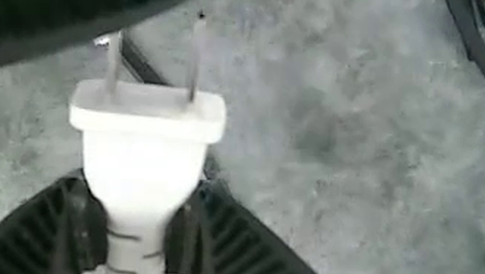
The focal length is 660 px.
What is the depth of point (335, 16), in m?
0.216
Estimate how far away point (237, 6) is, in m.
0.212
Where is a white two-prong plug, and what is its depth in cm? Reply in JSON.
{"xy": [149, 136], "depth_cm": 11.8}
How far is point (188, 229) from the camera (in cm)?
12.1
